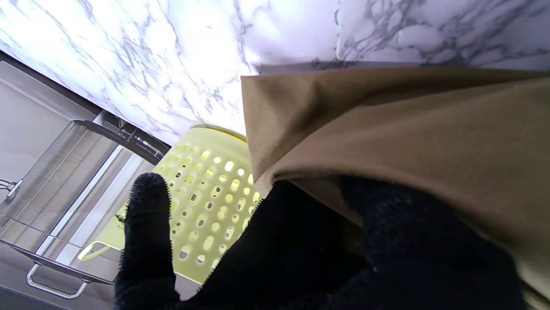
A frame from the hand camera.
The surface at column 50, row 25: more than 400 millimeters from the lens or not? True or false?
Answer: False
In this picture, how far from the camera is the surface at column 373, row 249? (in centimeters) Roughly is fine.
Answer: 6
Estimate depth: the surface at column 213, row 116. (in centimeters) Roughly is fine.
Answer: 29
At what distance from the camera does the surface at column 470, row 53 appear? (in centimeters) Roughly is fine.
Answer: 11
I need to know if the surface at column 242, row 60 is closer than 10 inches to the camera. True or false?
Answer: True
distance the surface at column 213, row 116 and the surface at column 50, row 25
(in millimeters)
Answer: 199
